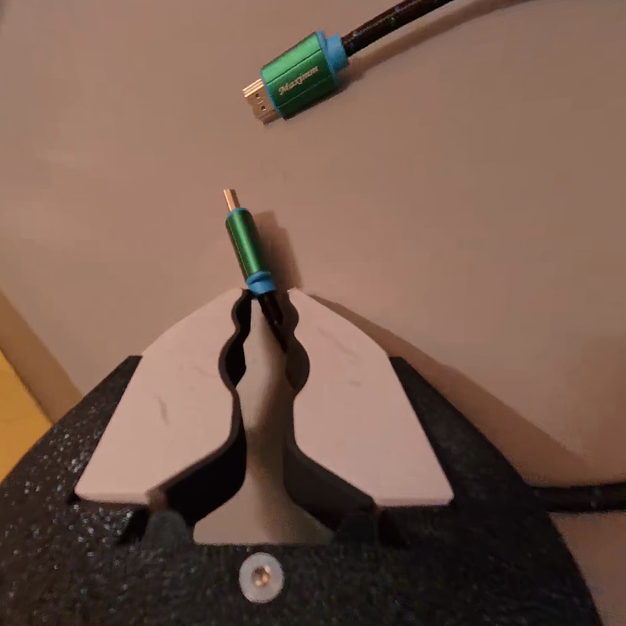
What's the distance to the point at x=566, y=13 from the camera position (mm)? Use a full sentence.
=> In this image, the depth of the point at x=566, y=13 is roughly 137 millimetres.
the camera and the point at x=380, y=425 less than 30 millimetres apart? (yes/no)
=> No
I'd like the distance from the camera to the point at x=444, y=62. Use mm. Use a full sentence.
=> The point at x=444, y=62 lies at roughly 146 millimetres from the camera.
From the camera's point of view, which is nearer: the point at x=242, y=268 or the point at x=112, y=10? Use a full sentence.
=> Checking the point at x=242, y=268 against the point at x=112, y=10, the one with less depth is the point at x=242, y=268.
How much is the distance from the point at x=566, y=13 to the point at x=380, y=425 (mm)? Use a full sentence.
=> The point at x=380, y=425 lies at a distance from the point at x=566, y=13 of about 151 millimetres.
